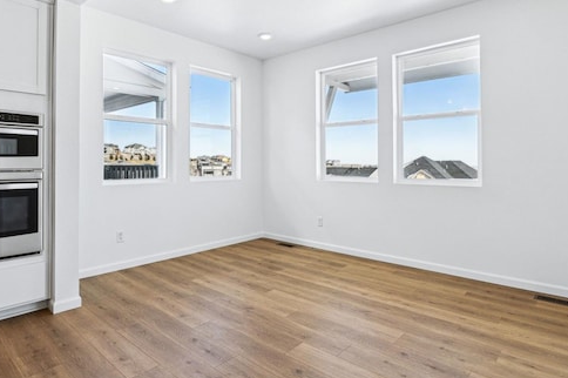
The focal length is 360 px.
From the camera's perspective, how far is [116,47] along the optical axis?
378 centimetres

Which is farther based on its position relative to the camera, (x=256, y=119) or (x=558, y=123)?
(x=256, y=119)

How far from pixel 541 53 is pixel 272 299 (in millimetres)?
3192

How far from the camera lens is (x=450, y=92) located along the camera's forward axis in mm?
3934

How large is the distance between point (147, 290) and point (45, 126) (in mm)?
1642

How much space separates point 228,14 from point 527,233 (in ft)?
11.8

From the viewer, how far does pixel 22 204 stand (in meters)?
2.61

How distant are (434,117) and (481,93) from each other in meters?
0.51

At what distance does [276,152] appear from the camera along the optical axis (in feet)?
17.7

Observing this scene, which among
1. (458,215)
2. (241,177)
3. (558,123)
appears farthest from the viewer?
(241,177)

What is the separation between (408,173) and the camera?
4.23 meters

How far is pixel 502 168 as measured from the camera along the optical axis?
3.54 metres

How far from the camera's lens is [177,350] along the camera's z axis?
228cm

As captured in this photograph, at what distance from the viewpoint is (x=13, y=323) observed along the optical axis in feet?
8.47

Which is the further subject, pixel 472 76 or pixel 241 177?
pixel 241 177

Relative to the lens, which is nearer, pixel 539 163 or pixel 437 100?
pixel 539 163

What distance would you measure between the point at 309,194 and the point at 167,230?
6.34 ft

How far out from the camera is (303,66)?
5018 millimetres

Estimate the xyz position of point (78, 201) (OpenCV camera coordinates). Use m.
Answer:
(-1.67, 0.10, 2.88)

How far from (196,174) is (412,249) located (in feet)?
9.16

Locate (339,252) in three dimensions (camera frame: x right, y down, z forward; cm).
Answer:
(70, 81, 474)

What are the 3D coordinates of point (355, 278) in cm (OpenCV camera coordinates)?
(70, 90, 374)

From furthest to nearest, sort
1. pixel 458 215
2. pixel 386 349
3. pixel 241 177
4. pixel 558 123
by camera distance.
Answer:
pixel 241 177 > pixel 458 215 > pixel 558 123 > pixel 386 349
